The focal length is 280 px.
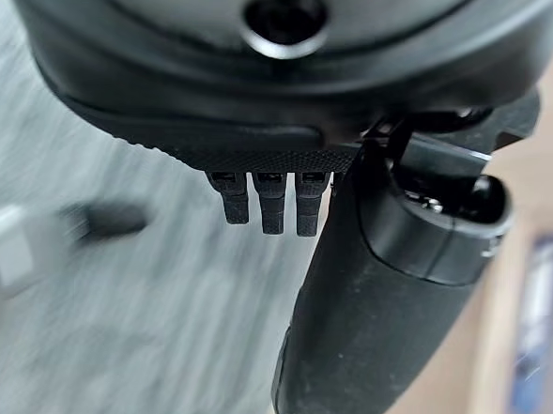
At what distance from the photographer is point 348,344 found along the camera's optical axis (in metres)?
0.063

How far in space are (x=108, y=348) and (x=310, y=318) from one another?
58.8 cm

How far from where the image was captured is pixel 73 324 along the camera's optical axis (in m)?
0.494

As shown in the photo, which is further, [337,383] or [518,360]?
[518,360]

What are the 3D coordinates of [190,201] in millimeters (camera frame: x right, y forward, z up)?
(-172, 589, 10)

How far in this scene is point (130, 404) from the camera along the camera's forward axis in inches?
20.99

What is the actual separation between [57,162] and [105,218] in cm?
10.9

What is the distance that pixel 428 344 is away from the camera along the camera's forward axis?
0.059 metres

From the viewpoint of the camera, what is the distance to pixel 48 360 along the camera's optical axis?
47.8cm

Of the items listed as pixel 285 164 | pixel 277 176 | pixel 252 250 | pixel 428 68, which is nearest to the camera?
pixel 428 68

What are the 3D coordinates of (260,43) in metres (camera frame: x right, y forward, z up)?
(-0.002, 0.047, 0.026)

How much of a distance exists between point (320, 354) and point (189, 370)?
624 mm

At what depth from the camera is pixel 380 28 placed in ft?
0.145

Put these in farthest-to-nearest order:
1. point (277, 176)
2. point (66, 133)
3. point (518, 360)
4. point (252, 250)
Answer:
point (252, 250) → point (66, 133) → point (518, 360) → point (277, 176)

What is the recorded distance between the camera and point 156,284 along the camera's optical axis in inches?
21.89

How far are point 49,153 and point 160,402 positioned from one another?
1.600ft

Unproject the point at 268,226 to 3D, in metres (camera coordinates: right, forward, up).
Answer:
(-0.005, 0.186, -0.013)

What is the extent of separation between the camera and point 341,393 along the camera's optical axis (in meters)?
0.069

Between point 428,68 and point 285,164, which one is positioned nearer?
point 428,68

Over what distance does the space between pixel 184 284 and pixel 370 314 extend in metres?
0.576

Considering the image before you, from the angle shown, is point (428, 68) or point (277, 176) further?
point (277, 176)

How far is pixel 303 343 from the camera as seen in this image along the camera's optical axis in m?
0.070

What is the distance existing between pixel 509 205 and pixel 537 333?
1.705 feet
